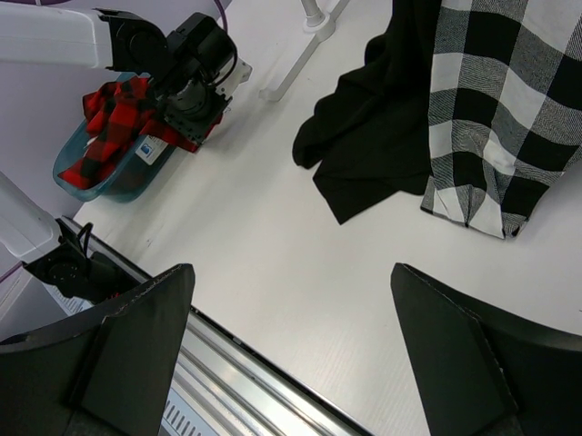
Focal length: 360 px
Which is the far one, pixel column 3, row 230 or pixel column 73, row 34?
Pixel column 3, row 230.
What's the camera's distance to pixel column 306, row 211? Say it as you would aloud.
Twenty inches.
Which one is closer to the lens, pixel column 566, row 222 or pixel column 506, row 320, in this image?
Pixel column 506, row 320.
Is pixel column 500, row 210 located more distant from the camera compared to pixel column 70, row 74? Answer yes or no.
No.
For the log: distance between pixel column 306, row 211 and pixel column 566, row 222? Say it as you would aloud.
Twelve inches.
